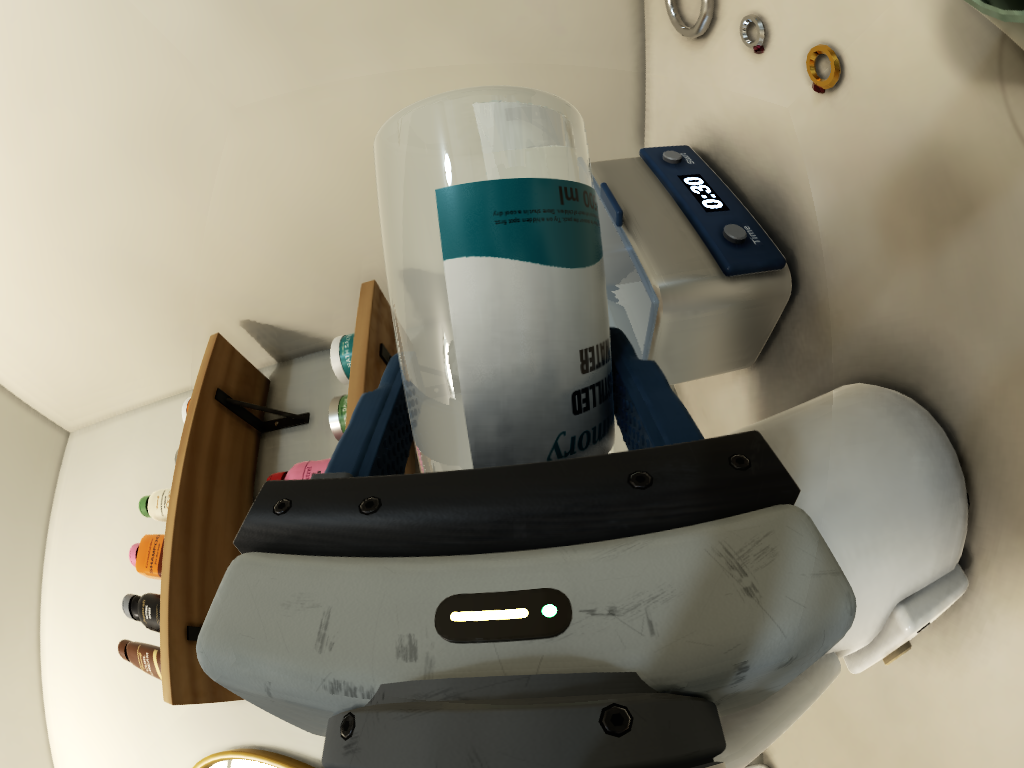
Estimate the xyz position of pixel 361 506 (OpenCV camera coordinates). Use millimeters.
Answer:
(-29, 23, 71)

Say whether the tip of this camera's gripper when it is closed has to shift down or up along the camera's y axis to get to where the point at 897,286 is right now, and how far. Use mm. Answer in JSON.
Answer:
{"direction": "up", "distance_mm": 39}

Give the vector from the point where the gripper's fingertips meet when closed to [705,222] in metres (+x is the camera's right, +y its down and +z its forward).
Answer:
(0.131, -0.099, 0.074)

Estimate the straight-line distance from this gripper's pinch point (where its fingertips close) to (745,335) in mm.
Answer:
197

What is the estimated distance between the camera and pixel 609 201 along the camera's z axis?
0.254 m

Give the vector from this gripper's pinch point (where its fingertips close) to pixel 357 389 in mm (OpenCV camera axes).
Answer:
(-171, 15, 272)

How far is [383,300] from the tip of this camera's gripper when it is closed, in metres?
0.439

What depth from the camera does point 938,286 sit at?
107 millimetres

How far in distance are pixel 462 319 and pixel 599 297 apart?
0.137ft

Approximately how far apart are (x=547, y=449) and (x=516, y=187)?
7.0 centimetres

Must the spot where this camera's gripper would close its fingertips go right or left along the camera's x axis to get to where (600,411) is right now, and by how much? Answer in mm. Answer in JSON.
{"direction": "right", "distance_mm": 28}

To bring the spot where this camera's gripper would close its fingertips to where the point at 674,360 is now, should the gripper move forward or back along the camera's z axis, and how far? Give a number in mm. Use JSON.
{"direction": "forward", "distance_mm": 112}

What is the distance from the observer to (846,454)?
0.122 m

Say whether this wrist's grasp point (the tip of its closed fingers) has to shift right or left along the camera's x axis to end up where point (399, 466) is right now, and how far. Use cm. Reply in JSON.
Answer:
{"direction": "left", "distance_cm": 3.4}

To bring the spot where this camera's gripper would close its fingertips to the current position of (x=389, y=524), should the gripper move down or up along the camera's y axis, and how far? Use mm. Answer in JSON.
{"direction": "down", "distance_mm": 34}

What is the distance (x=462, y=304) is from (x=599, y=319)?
0.041 metres

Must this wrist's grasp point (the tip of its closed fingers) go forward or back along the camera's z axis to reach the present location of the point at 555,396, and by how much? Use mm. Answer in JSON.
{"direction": "back", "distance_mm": 54}

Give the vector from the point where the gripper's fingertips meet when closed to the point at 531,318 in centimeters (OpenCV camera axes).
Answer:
(0.7, -0.7, -6.1)

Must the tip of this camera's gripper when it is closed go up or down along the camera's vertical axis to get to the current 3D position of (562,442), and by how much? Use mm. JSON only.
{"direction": "down", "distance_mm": 26}

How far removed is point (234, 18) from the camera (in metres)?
0.221
